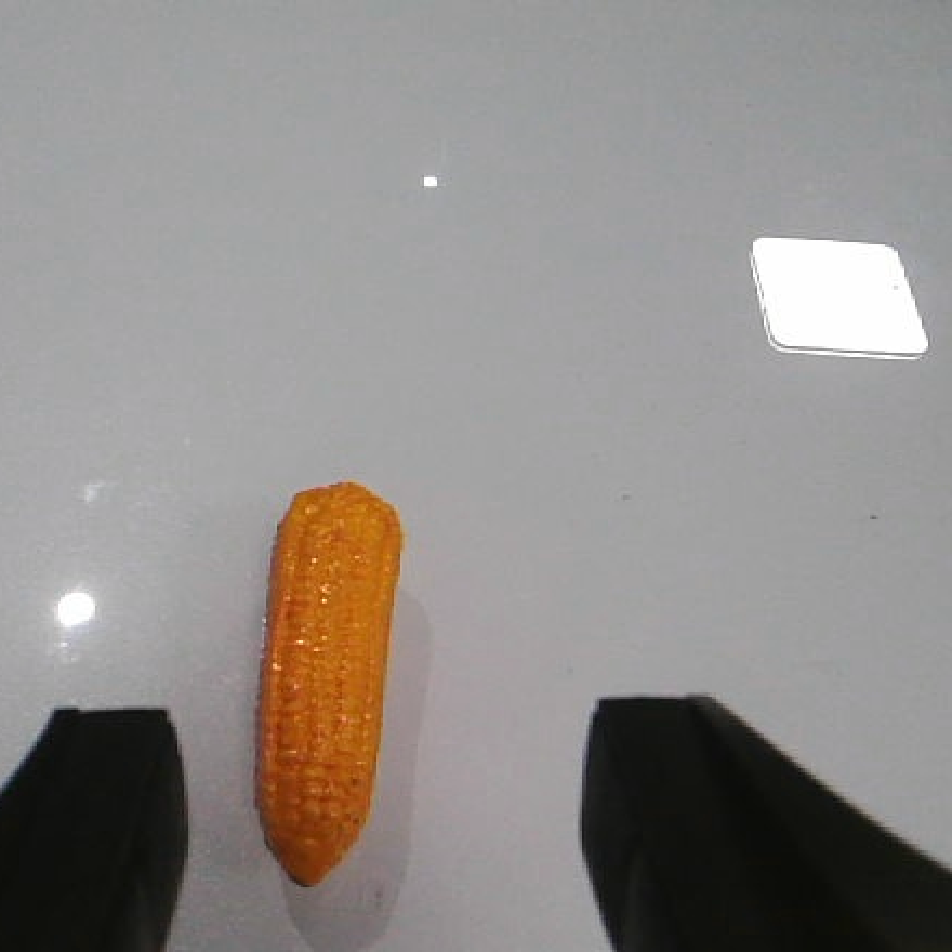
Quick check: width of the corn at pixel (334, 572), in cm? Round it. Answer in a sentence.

The span of the corn at pixel (334, 572) from edge to edge is 4 centimetres.

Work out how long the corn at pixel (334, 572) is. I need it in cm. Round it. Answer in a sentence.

The longest side of the corn at pixel (334, 572) is approximately 14 centimetres.

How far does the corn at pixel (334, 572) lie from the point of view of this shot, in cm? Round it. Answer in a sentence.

The scene depth at the corn at pixel (334, 572) is 36 centimetres.

